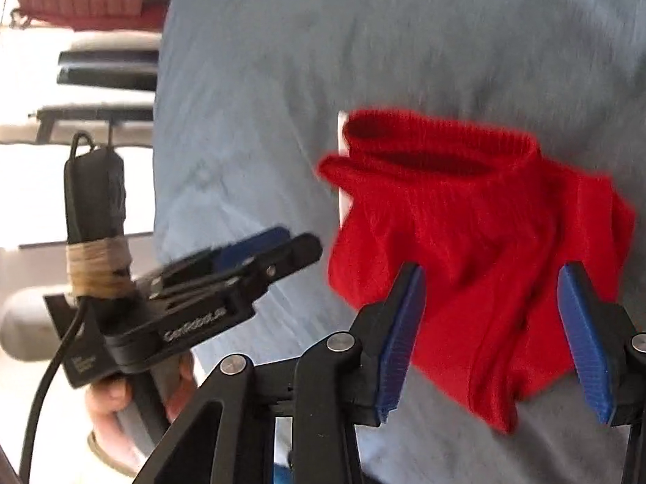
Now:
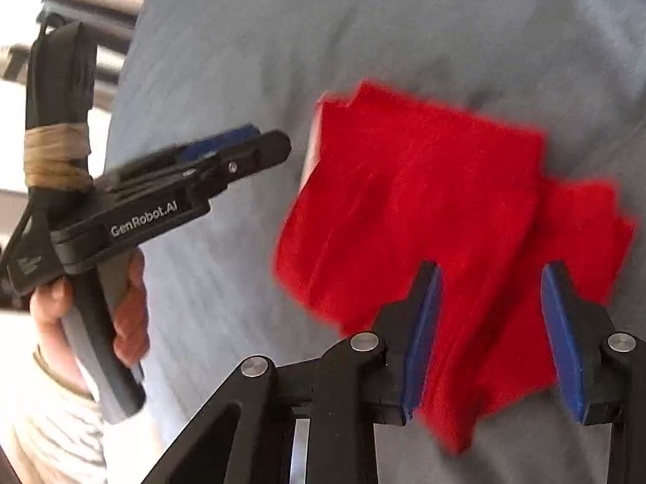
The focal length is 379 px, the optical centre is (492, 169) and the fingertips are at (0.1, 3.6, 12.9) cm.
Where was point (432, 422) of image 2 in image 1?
[478, 405]
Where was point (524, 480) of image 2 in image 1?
[569, 451]
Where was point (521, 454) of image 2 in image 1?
[562, 429]
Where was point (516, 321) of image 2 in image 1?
[540, 313]
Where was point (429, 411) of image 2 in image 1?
[473, 396]
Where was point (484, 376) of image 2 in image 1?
[518, 363]
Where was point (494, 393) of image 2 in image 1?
[530, 377]
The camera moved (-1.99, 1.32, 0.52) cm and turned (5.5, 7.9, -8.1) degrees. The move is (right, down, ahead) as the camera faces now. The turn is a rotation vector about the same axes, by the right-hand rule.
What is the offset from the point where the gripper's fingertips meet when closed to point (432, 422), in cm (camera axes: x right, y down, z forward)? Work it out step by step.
Same point in image 1: (478, 405)
Lens distortion: large, but it mostly cancels out here
With the camera's turn undone = (478, 405) rotated by (-5.5, -7.9, 8.1) degrees = (383, 456)
Disparity in x = 383 - 432 = -49 px
Pixels from centre = 383 - 492 = -109 px
Depth = (focal length × move right - pixels from centre × move ahead) / disparity = (379 × (-1.99) - (-109) × 0.52) / (-49) = (-754.21 - (-56.68)) / (-49) = -697.53 / (-49) = 14.2 cm
Right of the camera ≈ -2.7 cm
Down from the camera ≈ 11.4 cm
Offset = (right, down, depth) - fingertips = (-2.7, 11.4, 14.2) - (0.1, 3.6, 12.9) = (-2.8, 7.8, 1.3) cm
Between the fingers? no
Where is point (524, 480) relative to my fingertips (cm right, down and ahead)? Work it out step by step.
Same point in image 1: (569, 451)
Lens distortion: large, but it mostly cancels out here
With the camera's turn undone = (569, 451) rotated by (-5.5, -7.9, 8.1) degrees = (474, 513)
Disparity in x = 474 - 524 = -50 px
Pixels from centre = 474 - 492 = -18 px
Depth = (focal length × move right - pixels from centre × move ahead) / disparity = (379 × (-1.99) - (-18) × 0.52) / (-50) = (-754.21 - (-9.36)) / (-50) = -744.85 / (-50) = 14.9 cm
Right of the camera ≈ 1.7 cm
Down from the camera ≈ 16.4 cm
Offset = (right, down, depth) - fingertips = (1.7, 16.4, 14.9) - (0.1, 3.6, 12.9) = (1.6, 12.8, 2.0) cm
Between the fingers? no
